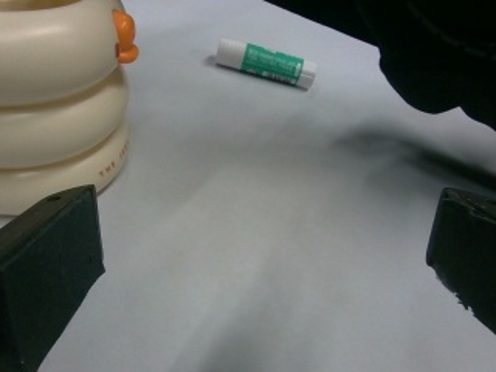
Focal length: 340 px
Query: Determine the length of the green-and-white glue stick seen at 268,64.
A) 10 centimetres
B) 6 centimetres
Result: A
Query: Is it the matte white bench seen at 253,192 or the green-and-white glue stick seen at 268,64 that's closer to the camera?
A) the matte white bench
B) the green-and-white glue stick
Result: A
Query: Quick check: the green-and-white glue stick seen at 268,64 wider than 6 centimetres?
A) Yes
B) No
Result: B
